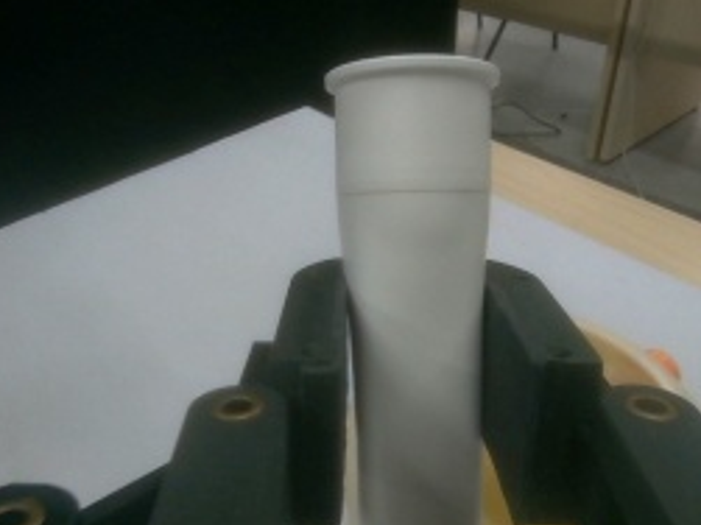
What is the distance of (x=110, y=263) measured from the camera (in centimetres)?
39.8

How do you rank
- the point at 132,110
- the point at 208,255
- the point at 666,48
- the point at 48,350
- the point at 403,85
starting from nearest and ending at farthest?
the point at 403,85 → the point at 48,350 → the point at 208,255 → the point at 132,110 → the point at 666,48

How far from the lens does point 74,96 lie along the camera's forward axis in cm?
76.4

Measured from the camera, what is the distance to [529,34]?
253.6 centimetres

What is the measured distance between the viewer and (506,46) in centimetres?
245.5

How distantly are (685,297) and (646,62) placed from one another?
150.8 centimetres

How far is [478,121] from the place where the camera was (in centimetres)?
8.1

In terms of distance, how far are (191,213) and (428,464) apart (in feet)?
1.26

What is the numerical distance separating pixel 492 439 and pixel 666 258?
36.9 cm

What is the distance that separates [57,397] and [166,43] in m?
0.65

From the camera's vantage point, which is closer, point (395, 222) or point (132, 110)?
point (395, 222)

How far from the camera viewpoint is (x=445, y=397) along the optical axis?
8.5 cm

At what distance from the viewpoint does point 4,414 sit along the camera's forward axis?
0.30 metres

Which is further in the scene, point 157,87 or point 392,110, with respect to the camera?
point 157,87

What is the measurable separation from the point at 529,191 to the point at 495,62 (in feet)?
6.63

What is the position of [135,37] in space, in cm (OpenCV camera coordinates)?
(-28.2, -29.5, 79.8)

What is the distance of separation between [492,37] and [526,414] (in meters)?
2.58

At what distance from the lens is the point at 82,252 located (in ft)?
1.35

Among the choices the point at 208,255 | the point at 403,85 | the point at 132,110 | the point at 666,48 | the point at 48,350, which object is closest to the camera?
the point at 403,85

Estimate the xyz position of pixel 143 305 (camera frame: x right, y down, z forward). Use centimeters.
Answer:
(-12.4, 2.6, 36.4)

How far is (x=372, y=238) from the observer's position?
0.08 metres

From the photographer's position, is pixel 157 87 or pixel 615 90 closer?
pixel 157 87

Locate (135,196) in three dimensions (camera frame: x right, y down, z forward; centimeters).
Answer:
(-16.4, -5.0, 46.5)
